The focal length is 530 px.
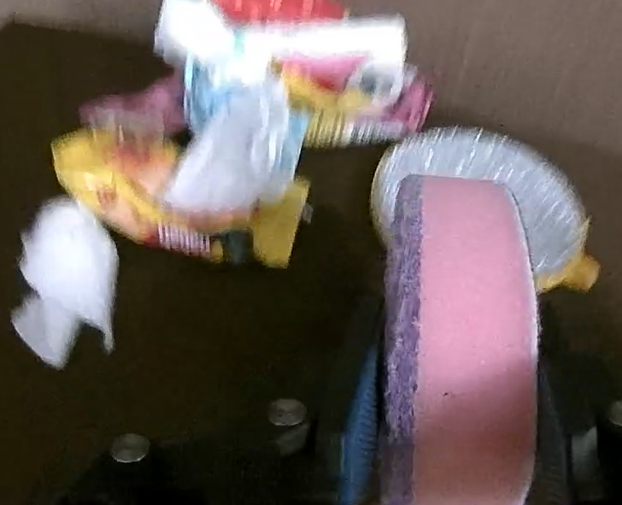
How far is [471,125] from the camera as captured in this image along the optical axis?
311 mm

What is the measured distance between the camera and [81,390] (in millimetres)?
194

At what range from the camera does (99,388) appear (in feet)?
0.642

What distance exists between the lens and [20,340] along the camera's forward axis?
0.670ft

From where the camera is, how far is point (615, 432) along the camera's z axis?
0.221 ft

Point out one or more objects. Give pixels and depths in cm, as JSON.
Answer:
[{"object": "pink sponge", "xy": [461, 342], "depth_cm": 9.2}, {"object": "white tissue", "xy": [64, 282], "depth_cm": 20.0}, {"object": "silver scrubber", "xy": [538, 188], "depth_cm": 25.4}]

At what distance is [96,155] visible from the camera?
0.732ft

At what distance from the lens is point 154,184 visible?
22.7 centimetres

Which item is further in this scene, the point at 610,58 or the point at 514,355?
the point at 610,58

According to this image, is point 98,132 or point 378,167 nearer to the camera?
point 98,132

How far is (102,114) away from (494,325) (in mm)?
210

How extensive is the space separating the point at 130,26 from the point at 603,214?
391 millimetres

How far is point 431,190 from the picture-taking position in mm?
119

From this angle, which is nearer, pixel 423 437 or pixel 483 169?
pixel 423 437

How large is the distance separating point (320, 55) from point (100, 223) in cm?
13.6

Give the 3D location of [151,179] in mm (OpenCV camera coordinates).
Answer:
(-73, -30, 229)

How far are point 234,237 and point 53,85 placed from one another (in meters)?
0.199

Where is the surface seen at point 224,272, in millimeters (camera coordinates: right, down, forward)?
(-39, 9, 233)
